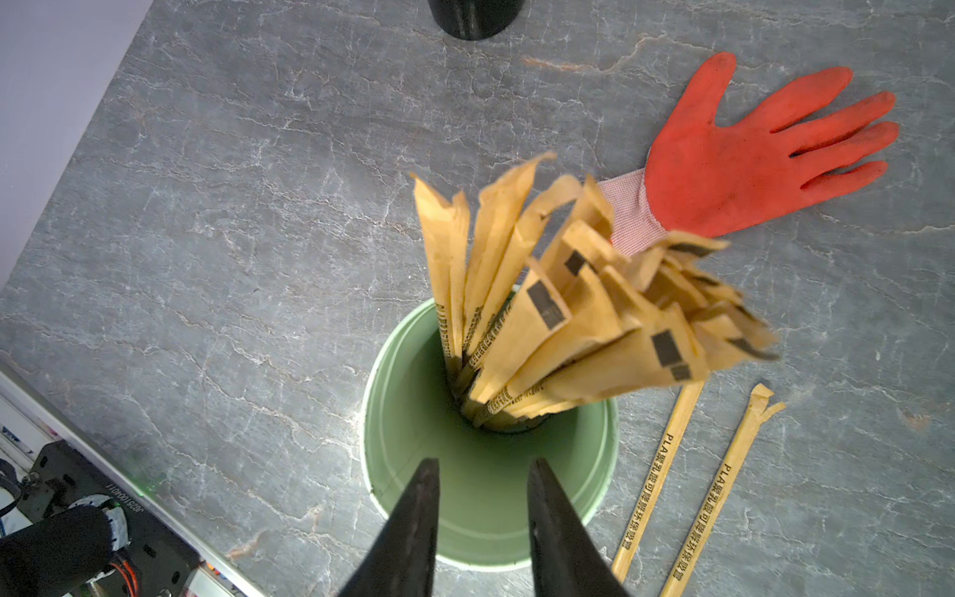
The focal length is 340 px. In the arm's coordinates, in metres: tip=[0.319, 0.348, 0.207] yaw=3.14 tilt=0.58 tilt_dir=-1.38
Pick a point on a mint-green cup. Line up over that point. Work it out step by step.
Mint-green cup: at (393, 413)
Going straight down, the gripper lands at: (509, 381)
Error right in the image: about -0.050 m
Error up in the image: about 0.003 m
Image right, in the arm's axes = (cos(yaw), sin(yaw)) = (cos(3.14), sin(3.14)) = (-1.000, 0.002)
Image up, in the arm's axes = (-sin(yaw), cos(yaw)) = (-0.002, -1.000)
Move = error right * image right + error up * image up = -0.050 * (-1.000, 0.002) + 0.003 * (-0.002, -1.000) = (0.050, -0.003) m
Target = tip + move = (0.319, 0.348) + (0.050, -0.003) = (0.369, 0.345) m
Distance to move = sqrt(0.050^2 + (-0.003)^2) = 0.050 m
Lined up before the move (within 0.02 m)? 0.050 >= 0.02, so no
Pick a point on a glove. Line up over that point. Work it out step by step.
Glove: at (724, 179)
Going straight down, the gripper lands at: (509, 381)
Error right in the image: about 0.169 m
Error up in the image: about 0.150 m
Image right, in the arm's axes = (cos(yaw), sin(yaw)) = (cos(3.14), sin(3.14)) = (-1.000, 0.002)
Image up, in the arm's axes = (-sin(yaw), cos(yaw)) = (-0.002, -1.000)
Move = error right * image right + error up * image up = 0.169 * (-1.000, 0.002) + 0.150 * (-0.002, -1.000) = (-0.169, -0.150) m
Target = tip + move = (0.319, 0.348) + (-0.169, -0.150) = (0.150, 0.198) m
Distance to move = sqrt((-0.169)^2 + (-0.150)^2) = 0.226 m
Lined up before the move (within 0.02 m)? 0.226 >= 0.02, so no
